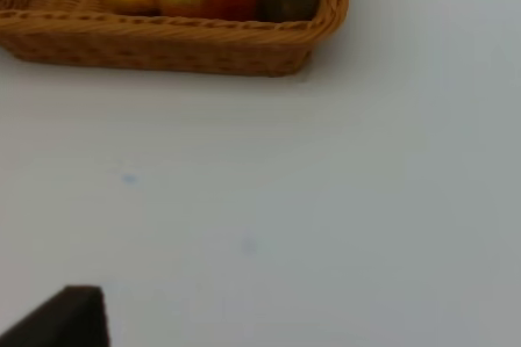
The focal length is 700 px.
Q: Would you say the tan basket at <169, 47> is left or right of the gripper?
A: left
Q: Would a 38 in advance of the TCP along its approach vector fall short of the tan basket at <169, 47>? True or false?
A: false
